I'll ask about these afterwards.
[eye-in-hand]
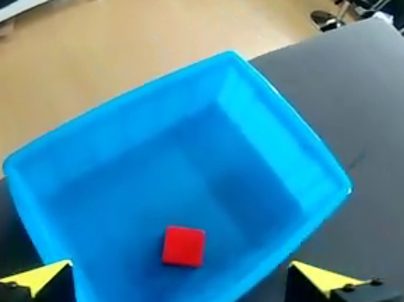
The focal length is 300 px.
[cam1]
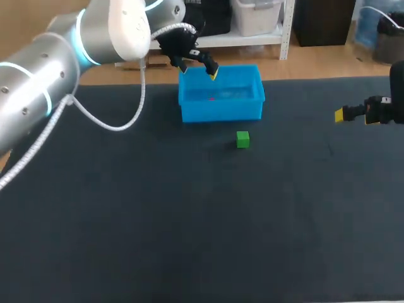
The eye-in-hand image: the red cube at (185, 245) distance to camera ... 21.7 centimeters
